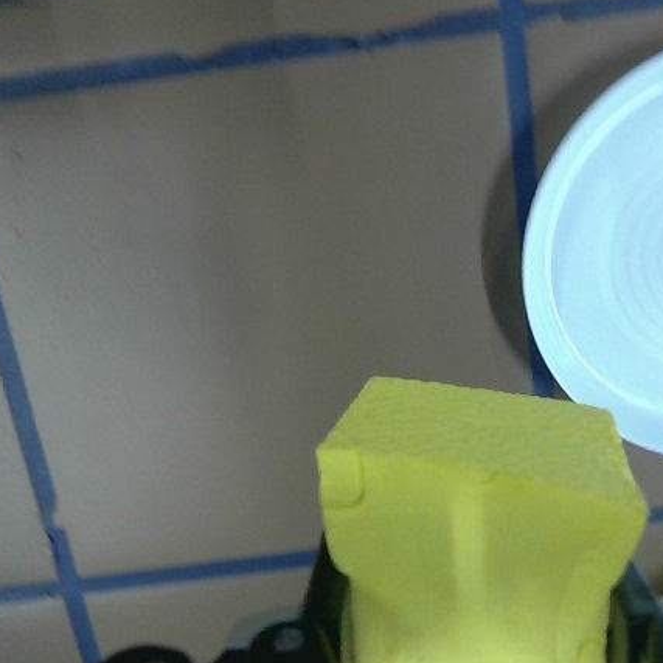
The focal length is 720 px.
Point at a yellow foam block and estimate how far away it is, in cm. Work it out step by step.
Pixel: (483, 513)
Edge pixels: (325, 527), (642, 527)
Size in pixels = 642 − 325 = 317 px
True size ≈ 5.4 cm
Depth = focal length × true size ÷ size in pixels = 720 × 5.4 ÷ 317 = 12.3 cm
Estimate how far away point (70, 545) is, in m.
0.350
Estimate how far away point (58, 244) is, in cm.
31.0
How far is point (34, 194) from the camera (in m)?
0.305
